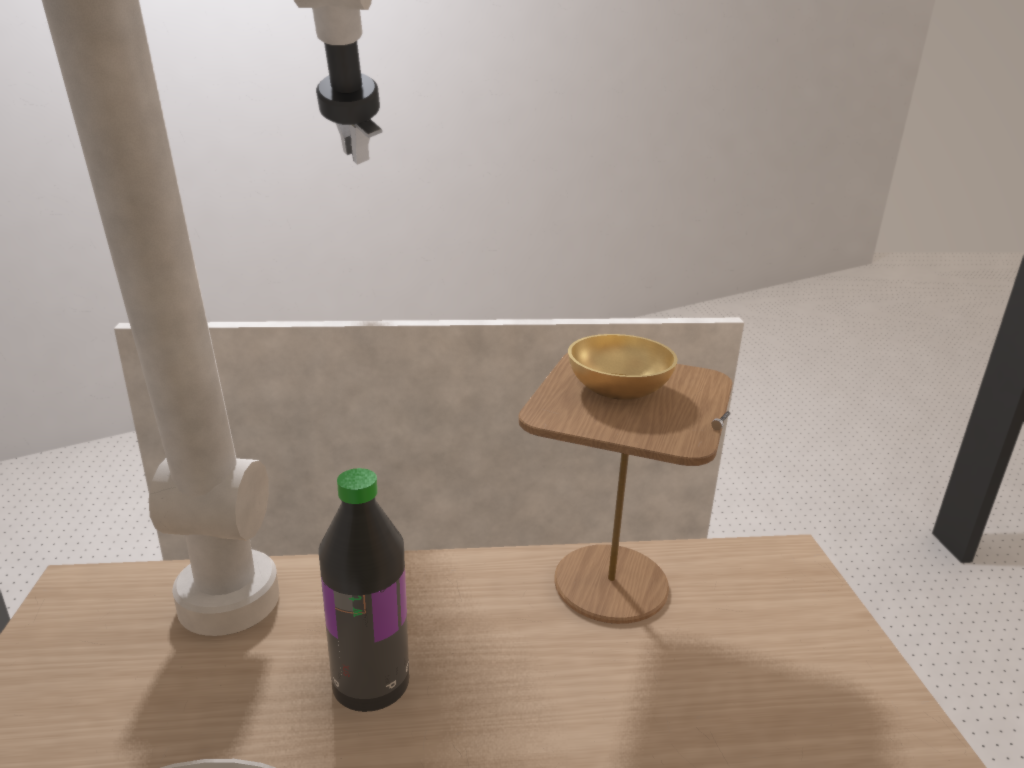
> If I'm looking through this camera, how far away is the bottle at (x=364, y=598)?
~584 millimetres
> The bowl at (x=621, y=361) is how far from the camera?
~735 millimetres
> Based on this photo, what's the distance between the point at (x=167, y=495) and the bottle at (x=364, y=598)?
~214 millimetres
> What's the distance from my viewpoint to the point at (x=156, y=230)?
~539 millimetres
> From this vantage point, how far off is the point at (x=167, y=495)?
~660 millimetres
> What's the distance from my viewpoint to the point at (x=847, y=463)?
~2703 millimetres
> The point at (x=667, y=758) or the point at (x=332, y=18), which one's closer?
the point at (x=667, y=758)
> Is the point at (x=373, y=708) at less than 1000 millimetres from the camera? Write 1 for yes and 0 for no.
1
